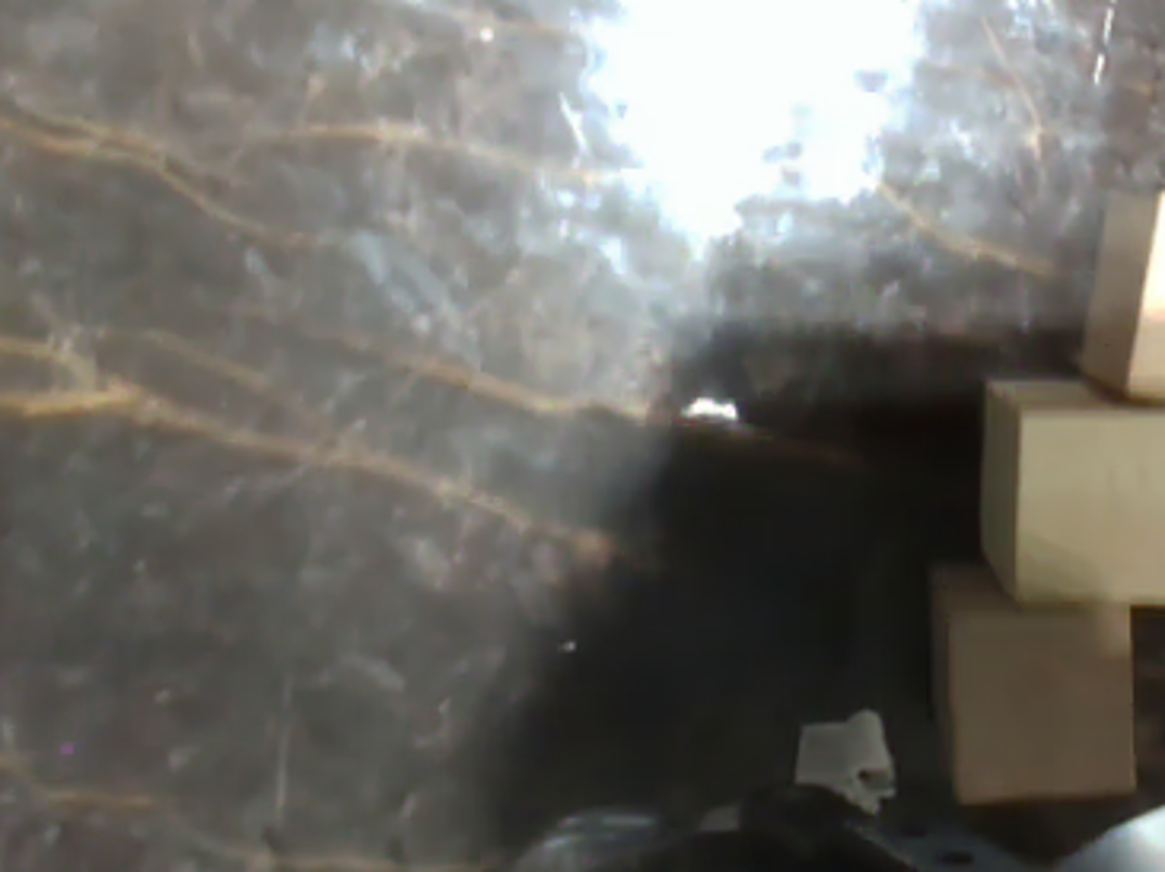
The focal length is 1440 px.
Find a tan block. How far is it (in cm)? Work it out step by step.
Pixel: (1032, 663)
Edge pixels: (938, 686), (1132, 680)
Size in the image = sqrt((1132 - 938)**2 + (686 - 680)**2) = 194 px
Physical size ~ 3.0 cm
Depth = focal length * physical size / size in the image = 1440 * 3.0 / 194 = 22.3 cm
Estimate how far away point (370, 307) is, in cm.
23.9
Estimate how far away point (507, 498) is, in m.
0.245
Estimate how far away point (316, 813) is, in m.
0.251
